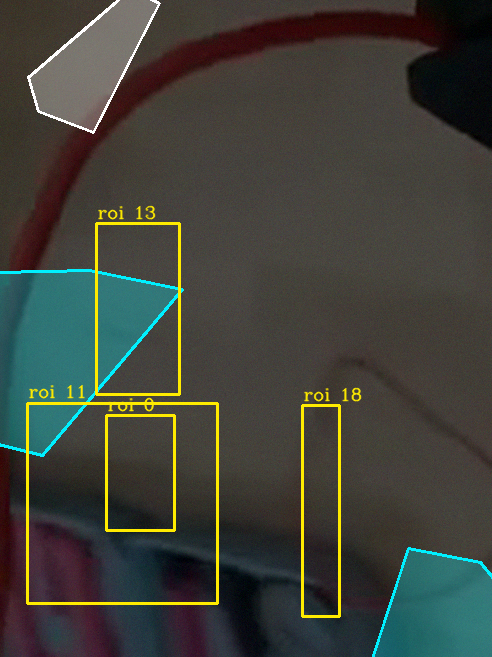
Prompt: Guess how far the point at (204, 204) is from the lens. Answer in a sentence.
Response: The point at (204, 204) lies at roughly 397 mm from the camera.

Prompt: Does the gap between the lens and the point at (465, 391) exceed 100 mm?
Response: Yep

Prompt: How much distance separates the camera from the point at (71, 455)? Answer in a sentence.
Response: In camera coordinates, the point at (71, 455) has a depth of 521 mm.

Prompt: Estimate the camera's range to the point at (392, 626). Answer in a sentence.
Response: The point at (392, 626) sits 410 mm from the camera.

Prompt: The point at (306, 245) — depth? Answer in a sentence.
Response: The distance between the camera and the point at (306, 245) comes out to 370 mm.

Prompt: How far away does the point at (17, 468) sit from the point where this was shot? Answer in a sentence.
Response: The point at (17, 468) lies at roughly 559 mm from the camera.

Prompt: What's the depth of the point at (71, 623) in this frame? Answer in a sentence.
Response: The point at (71, 623) lies at roughly 528 mm from the camera.

